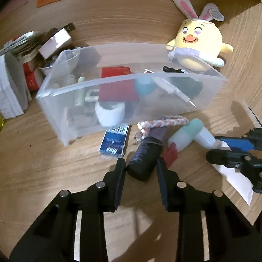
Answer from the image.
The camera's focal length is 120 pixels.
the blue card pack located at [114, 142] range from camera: 5.8 in
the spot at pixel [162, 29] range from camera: 11.2 in
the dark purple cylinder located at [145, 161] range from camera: 4.7 in
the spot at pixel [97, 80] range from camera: 3.9 in
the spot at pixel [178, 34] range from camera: 10.6 in
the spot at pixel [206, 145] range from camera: 4.8 in
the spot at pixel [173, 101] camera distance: 6.1 in
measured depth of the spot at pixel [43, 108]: 3.7 in
